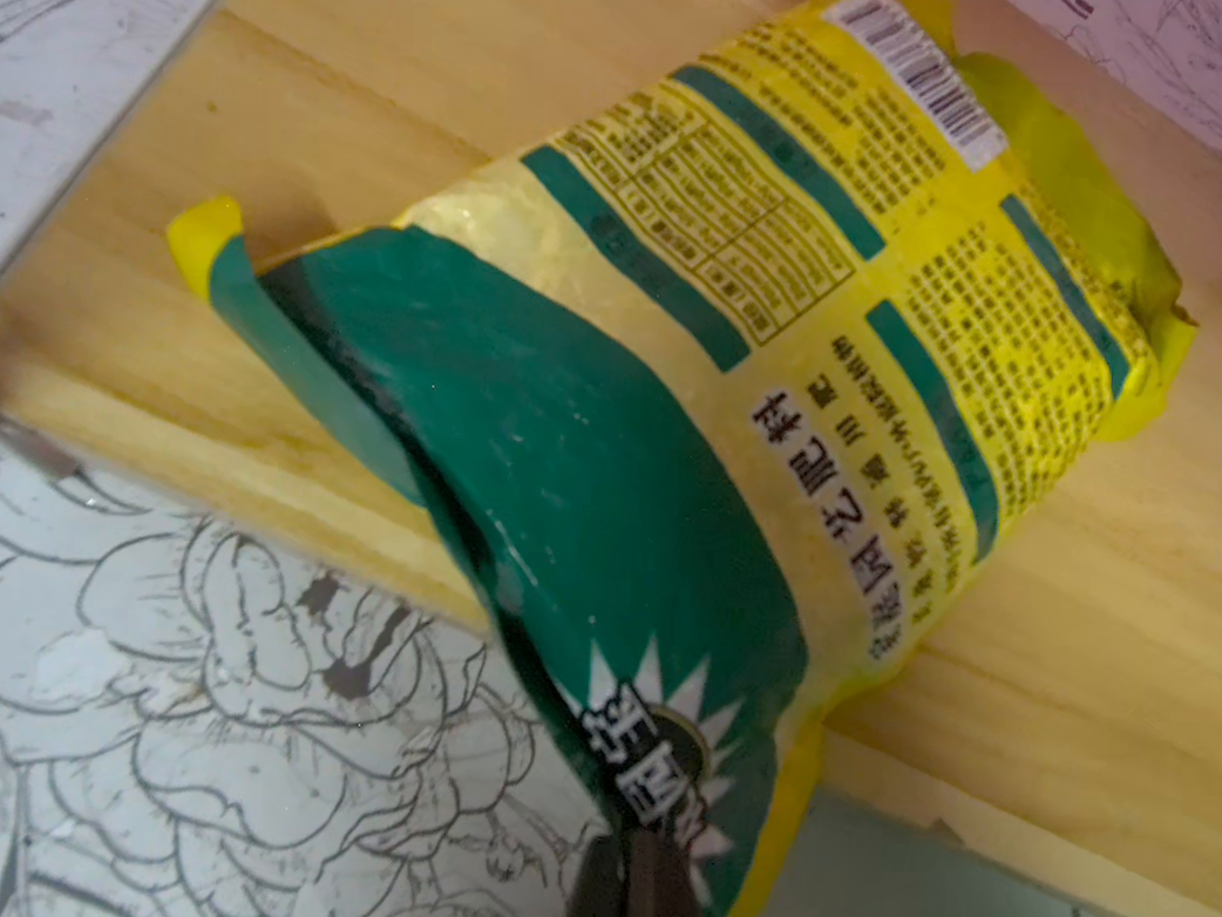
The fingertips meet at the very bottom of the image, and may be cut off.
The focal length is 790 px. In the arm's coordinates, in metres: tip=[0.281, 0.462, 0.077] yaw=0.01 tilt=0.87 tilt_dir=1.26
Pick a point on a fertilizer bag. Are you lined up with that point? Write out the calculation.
Fertilizer bag: at (812, 332)
Going straight down, the gripper lands at: (522, 832)
Offset right in the image ≈ 0.025 m
Offset up in the image ≈ 0.071 m
Image right, in the arm's axes = (cos(yaw), sin(yaw)) = (cos(0.01), sin(0.01)) = (1.000, 0.010)
Image up, in the arm's axes = (-sin(yaw), cos(yaw)) = (-0.010, 1.000)
Move = offset right * image right + offset up * image up = 0.025 * (1.000, 0.010) + 0.071 * (-0.010, 1.000) = (0.024, 0.071) m
New position = tip + move = (0.281, 0.462) + (0.024, 0.071) = (0.305, 0.533) m
Distance to move = sqrt(0.024^2 + 0.071^2) = 0.075 m
Lined up (within 0.02 m)? 0.075 >= 0.02, so no
